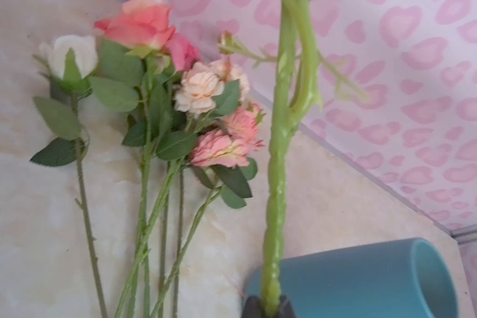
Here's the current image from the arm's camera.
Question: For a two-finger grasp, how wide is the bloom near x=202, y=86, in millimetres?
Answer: 41mm.

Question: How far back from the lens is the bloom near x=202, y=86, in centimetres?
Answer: 37.6cm.

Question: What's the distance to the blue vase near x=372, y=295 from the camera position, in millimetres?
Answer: 250mm.

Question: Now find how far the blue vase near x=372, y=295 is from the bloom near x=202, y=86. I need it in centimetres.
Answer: 27.6cm.

